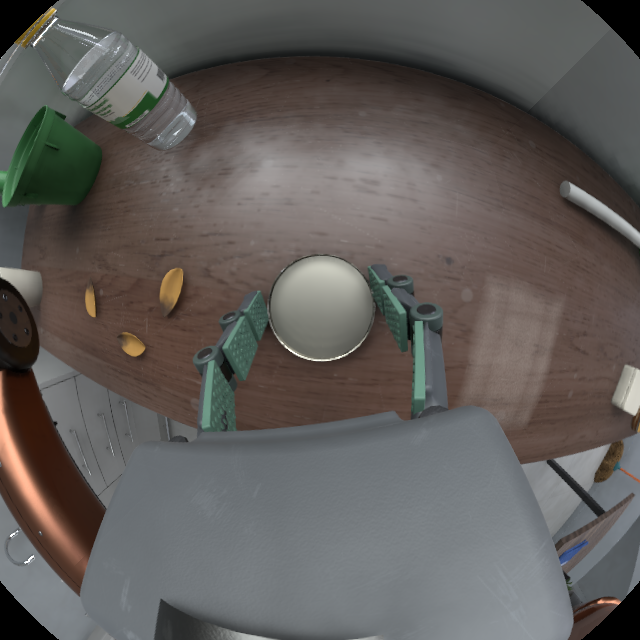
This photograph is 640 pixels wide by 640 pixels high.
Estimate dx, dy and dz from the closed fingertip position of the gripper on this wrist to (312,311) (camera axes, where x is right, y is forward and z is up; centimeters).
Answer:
(-0.3, 2.4, -0.5)

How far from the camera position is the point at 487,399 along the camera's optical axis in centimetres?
19.2

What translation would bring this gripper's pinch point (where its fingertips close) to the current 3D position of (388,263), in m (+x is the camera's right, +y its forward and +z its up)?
(0.056, 0.015, 0.032)

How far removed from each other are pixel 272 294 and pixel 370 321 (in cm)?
8.0

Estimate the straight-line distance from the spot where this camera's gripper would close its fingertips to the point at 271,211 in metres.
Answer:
0.087

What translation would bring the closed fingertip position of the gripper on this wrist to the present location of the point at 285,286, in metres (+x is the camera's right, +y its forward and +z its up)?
(-0.024, 0.023, 0.015)

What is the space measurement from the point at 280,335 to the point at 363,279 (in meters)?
0.079

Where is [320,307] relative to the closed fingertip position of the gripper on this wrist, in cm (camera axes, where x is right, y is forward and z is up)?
(0.3, 2.3, -0.2)

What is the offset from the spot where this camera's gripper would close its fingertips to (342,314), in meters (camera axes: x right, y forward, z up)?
(0.020, 0.022, -0.008)

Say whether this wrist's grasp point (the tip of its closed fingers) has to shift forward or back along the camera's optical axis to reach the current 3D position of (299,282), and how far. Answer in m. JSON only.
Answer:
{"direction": "forward", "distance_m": 0.022}

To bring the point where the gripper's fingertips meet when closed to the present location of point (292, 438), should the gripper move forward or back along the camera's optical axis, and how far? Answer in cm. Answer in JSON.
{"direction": "back", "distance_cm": 12.0}

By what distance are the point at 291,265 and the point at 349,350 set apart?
0.081 meters

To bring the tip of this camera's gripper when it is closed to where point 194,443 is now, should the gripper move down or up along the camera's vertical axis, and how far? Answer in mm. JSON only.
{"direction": "down", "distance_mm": 42}

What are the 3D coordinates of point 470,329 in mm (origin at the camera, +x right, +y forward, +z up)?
(129, 186, -8)

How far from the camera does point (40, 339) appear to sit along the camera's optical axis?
247 millimetres

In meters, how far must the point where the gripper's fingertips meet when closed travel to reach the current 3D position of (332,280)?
0.029

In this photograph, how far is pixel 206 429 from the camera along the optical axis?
2.99 inches

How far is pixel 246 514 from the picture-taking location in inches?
1.27

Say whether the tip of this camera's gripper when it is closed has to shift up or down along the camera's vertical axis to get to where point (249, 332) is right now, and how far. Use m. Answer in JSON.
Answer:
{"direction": "down", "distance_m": 0.020}

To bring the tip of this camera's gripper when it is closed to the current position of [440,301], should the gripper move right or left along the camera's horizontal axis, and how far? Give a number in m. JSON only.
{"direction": "right", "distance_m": 0.100}
